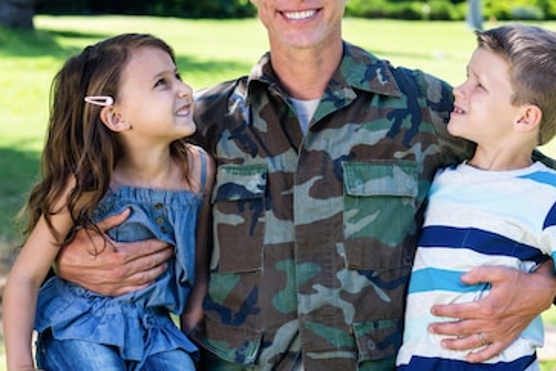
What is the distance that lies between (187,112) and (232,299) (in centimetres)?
51

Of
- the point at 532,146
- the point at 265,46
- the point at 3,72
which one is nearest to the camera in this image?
the point at 532,146

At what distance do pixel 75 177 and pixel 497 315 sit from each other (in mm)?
1129

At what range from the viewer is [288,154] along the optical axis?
11.9ft

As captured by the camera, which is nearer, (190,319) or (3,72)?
(190,319)

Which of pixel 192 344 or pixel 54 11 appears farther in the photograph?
pixel 54 11

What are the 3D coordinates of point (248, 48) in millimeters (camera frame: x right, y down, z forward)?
(-547, -2575, 25218)

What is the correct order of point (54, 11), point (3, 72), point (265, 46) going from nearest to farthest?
point (3, 72)
point (265, 46)
point (54, 11)

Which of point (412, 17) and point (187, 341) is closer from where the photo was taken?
point (187, 341)

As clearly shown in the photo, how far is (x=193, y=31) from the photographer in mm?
29361

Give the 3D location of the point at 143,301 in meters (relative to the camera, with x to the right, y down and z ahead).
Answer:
(-0.35, 0.30, 3.50)

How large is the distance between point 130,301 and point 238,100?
0.65m

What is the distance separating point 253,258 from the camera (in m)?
3.56

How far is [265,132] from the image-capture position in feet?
12.0

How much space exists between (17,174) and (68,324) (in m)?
9.64

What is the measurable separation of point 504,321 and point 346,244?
1.61 feet

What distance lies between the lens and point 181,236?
3.57 m

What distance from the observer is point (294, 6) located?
3.60 metres

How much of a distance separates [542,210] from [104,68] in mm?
1178

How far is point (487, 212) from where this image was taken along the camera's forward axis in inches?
130

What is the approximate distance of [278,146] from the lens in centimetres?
362

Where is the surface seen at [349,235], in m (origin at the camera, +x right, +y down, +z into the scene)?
(0.19, 0.13, 3.54)

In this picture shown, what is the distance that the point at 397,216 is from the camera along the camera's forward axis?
3557mm
